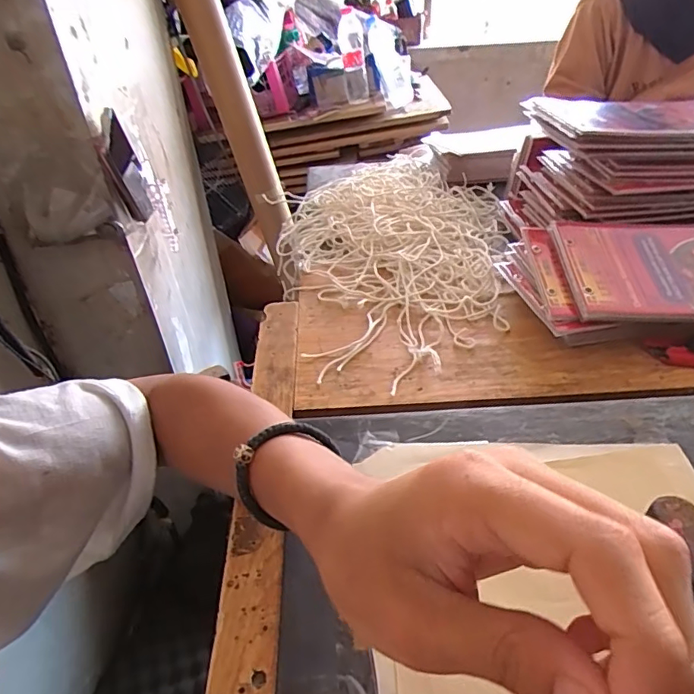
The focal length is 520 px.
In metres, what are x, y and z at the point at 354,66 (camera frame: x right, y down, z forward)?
(0.020, -0.767, 1.427)

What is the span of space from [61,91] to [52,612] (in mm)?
823

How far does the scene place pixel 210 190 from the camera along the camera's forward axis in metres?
1.348

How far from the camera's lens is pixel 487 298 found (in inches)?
19.47

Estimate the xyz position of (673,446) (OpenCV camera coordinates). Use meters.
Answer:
(0.222, 0.068, 0.356)

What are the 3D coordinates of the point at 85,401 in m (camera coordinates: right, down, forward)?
(-0.173, 0.036, 0.345)

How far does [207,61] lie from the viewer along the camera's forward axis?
125.6 centimetres

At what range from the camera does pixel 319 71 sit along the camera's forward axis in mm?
1469

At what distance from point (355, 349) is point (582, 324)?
18.5 cm

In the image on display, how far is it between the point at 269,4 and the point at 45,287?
105.2cm

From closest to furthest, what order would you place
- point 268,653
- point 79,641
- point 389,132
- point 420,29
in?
point 268,653
point 79,641
point 389,132
point 420,29

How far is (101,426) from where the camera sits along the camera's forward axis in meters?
0.339

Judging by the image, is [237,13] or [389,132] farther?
[389,132]

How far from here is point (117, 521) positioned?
0.380m

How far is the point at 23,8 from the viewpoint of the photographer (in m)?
0.614

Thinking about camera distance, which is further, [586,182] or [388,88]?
[388,88]

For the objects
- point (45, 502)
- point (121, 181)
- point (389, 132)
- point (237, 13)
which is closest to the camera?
point (45, 502)

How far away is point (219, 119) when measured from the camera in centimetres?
146.2

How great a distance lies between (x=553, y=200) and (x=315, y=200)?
323mm

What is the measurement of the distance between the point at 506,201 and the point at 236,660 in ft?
1.895

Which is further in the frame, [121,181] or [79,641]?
[79,641]

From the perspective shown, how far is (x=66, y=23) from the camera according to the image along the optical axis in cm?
65.0

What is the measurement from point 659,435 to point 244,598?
11.61 inches
